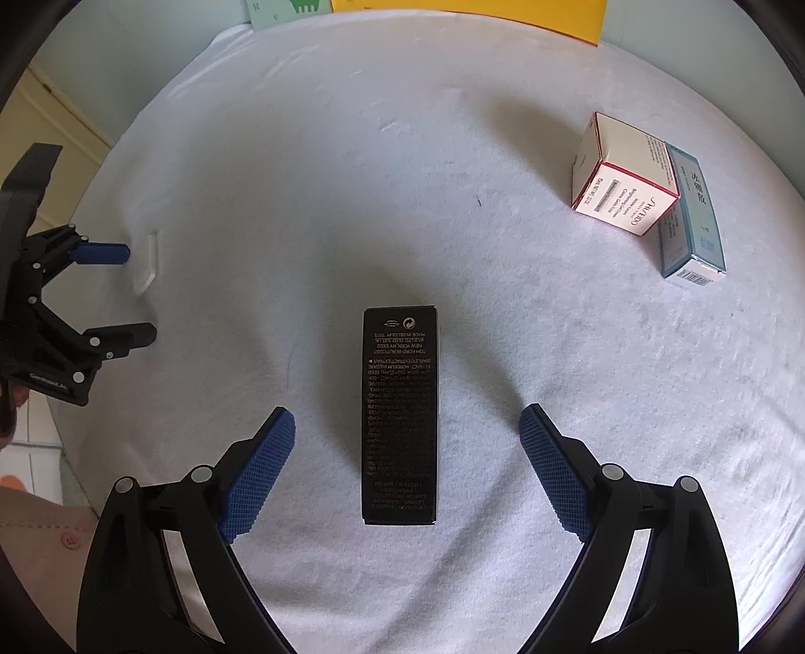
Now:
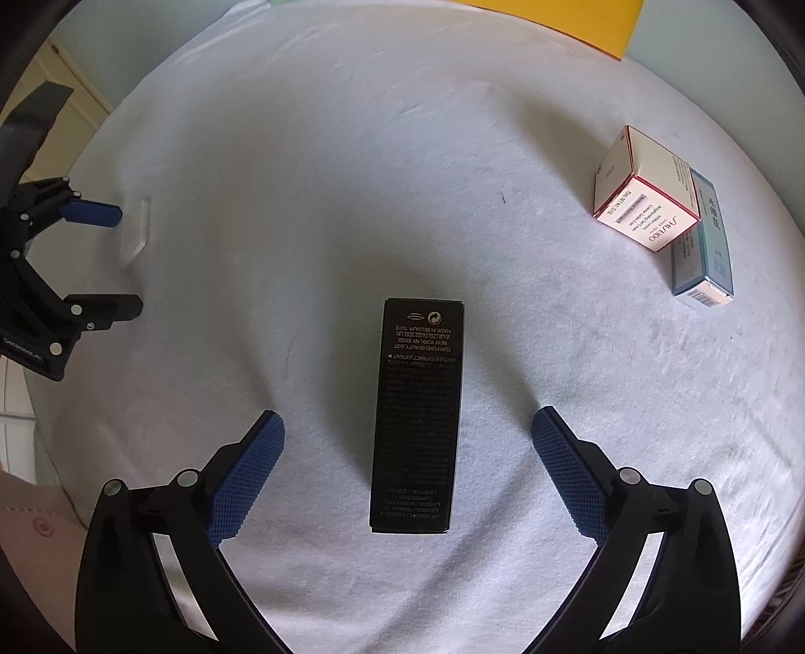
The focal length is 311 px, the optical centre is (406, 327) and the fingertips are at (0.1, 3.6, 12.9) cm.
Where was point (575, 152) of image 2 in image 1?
[550, 146]
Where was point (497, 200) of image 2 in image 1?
[473, 205]
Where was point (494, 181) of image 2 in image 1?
[470, 186]
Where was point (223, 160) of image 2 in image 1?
[221, 192]
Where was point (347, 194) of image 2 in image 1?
[331, 210]
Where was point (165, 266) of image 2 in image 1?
[175, 294]
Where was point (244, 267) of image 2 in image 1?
[245, 290]
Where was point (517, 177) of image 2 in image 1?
[492, 179]
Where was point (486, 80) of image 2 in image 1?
[460, 86]
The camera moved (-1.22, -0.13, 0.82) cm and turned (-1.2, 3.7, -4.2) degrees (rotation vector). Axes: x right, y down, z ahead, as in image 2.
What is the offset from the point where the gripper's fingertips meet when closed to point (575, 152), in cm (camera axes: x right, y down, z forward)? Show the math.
Match in image 1: (550, 146)
Lens distortion: too large to triangulate
Depth by eye ≈ 11.8 cm
Right of the camera ≈ 8.3 cm
Down from the camera ≈ -8.7 cm
From the fingertips = (right, down, depth) − fingertips = (8.3, -8.7, 11.8) − (0.1, 3.6, 12.9) = (8.2, -12.3, -1.1) cm
If I closed now, would that point be between the fingertips? no
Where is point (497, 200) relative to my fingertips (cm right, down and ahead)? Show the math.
Match in image 1: (473, 205)
Lens distortion: small
Without the rotation = (473, 205) rotated by (1.2, -3.7, 4.2) degrees = (462, 204)
Parallax in x = 462 − 497 = -35 px
Pixels from centre = 462 − 406 = 56 px
Depth = (focal length × move right − pixels from centre × move ahead) / parallax = (311 × (-1.22) − 56 × 0.82) / (-35) = (-379.42 − 45.92) / (-35) = -425.34 / (-35) = 12.2 cm
Right of the camera ≈ 3.9 cm
Down from the camera ≈ -5.4 cm
From the fingertips = (right, down, depth) − fingertips = (3.9, -5.4, 12.2) − (0.1, 3.6, 12.9) = (3.8, -9.0, -0.7) cm
If I closed now, would that point be between the fingertips? no
